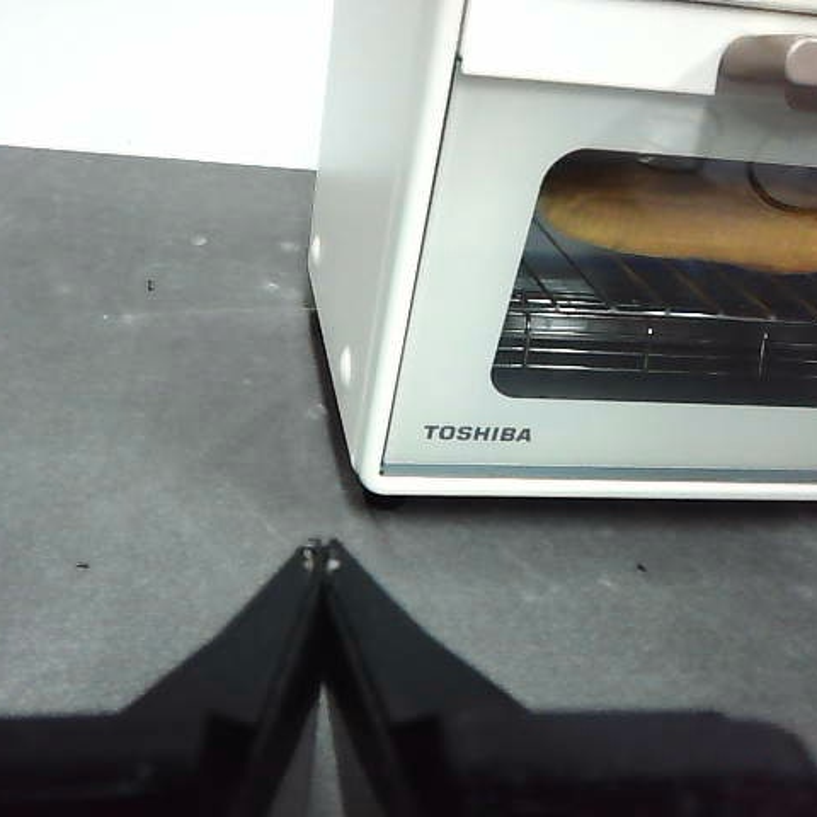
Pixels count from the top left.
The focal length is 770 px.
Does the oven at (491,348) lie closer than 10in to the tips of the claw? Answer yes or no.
yes

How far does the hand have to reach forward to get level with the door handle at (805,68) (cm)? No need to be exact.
11cm

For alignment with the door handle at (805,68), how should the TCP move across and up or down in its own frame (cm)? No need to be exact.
right: 12cm, up: 8cm

